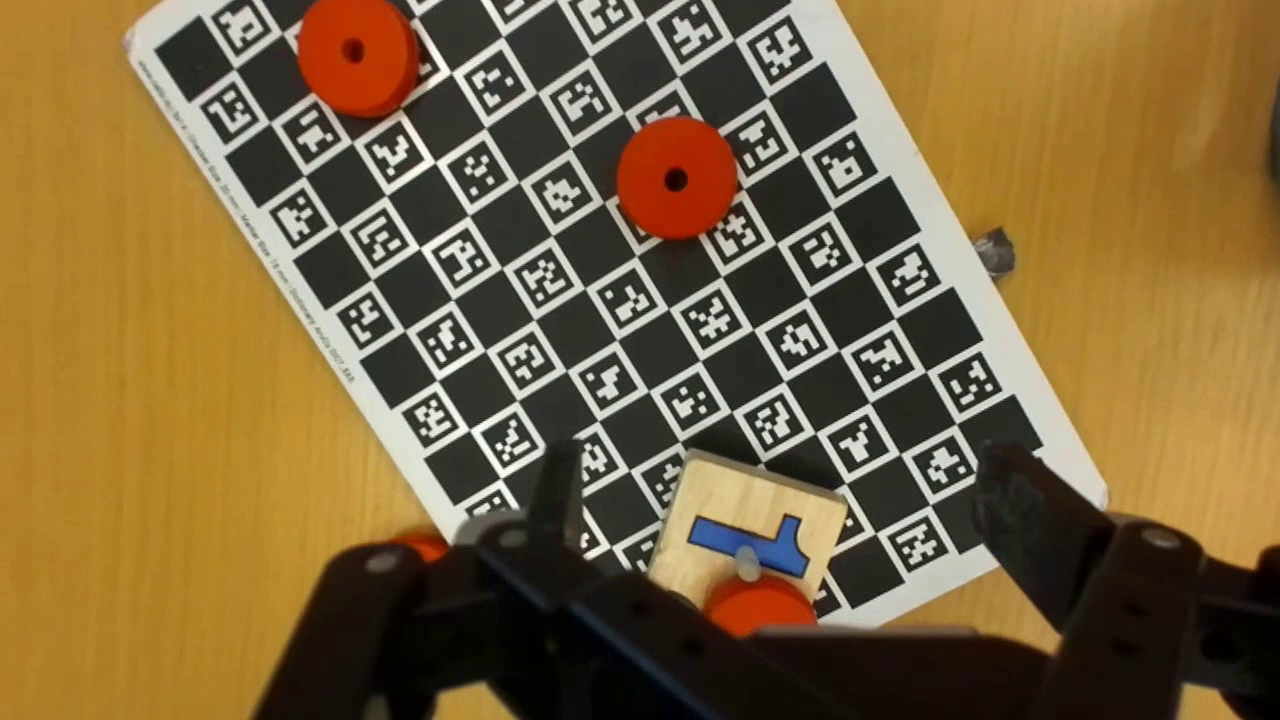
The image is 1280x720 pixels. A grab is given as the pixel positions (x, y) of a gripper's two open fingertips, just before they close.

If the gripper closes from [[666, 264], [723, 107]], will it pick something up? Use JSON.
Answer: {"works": true}

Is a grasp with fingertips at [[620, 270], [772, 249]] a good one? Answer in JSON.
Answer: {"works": false, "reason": "slips"}

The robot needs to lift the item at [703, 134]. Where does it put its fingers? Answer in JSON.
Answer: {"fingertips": [[593, 220], [766, 142]]}

